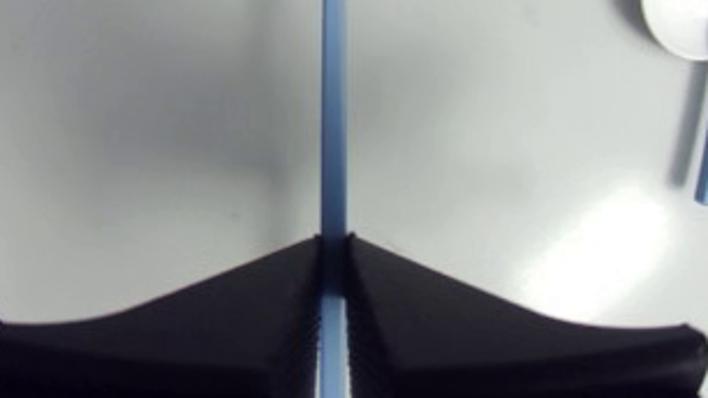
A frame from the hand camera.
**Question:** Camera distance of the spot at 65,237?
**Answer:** 16.3 cm

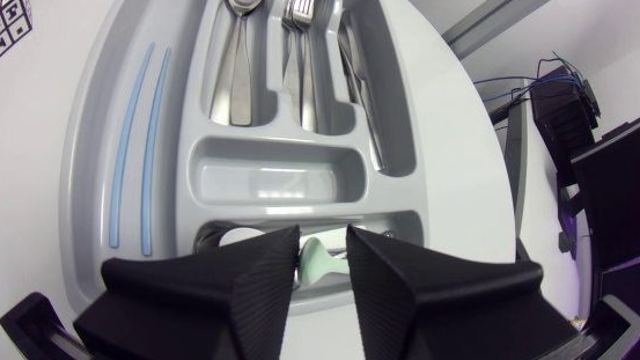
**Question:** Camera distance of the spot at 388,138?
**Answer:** 25.7 cm

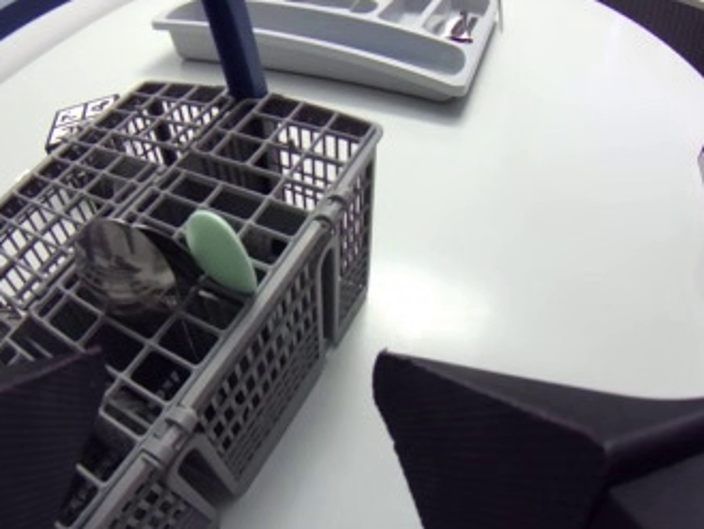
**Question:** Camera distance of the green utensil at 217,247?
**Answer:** 14.1 cm

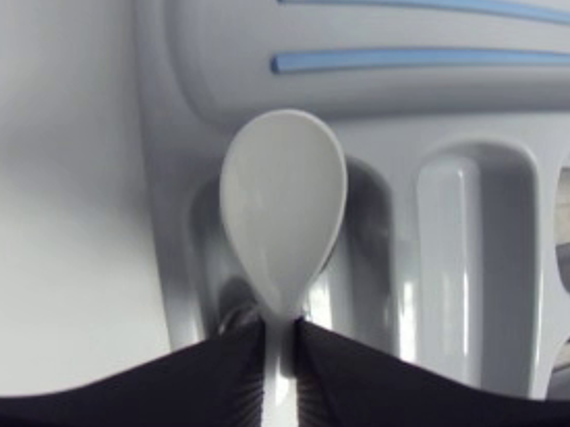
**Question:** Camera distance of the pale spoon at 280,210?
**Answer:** 10.4 cm

